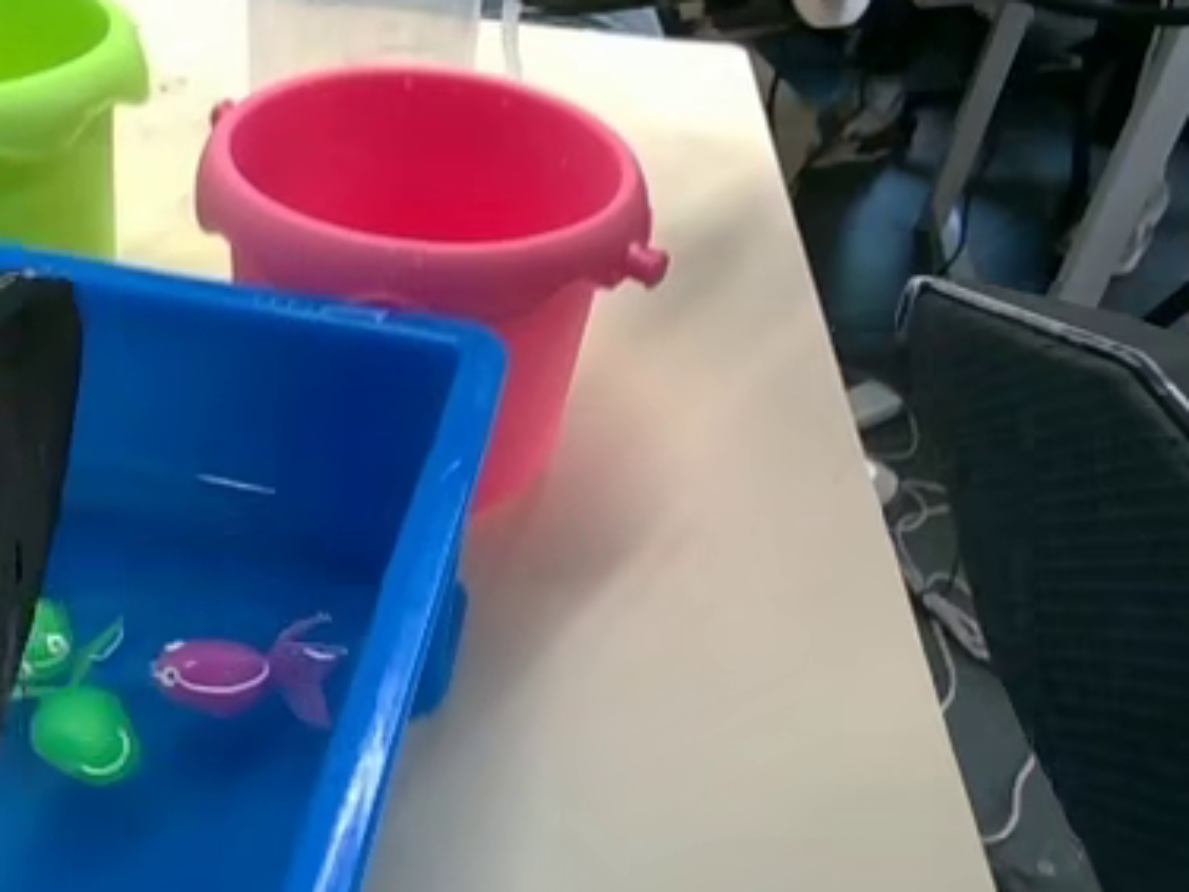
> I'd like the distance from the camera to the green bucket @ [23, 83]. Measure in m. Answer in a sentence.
Measured from the camera, the green bucket @ [23, 83] is 0.330m away.
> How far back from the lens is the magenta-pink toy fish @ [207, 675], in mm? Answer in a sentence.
The depth of the magenta-pink toy fish @ [207, 675] is 260mm.
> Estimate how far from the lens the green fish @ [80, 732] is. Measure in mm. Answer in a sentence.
From where the picture was taken, the green fish @ [80, 732] is about 243mm away.
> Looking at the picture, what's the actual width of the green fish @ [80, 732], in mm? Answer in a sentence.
The estimated width of the green fish @ [80, 732] is 20mm.
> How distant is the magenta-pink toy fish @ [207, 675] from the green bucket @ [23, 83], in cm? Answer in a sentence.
The actual distance between the green bucket @ [23, 83] and the magenta-pink toy fish @ [207, 675] is close to 16.8cm.
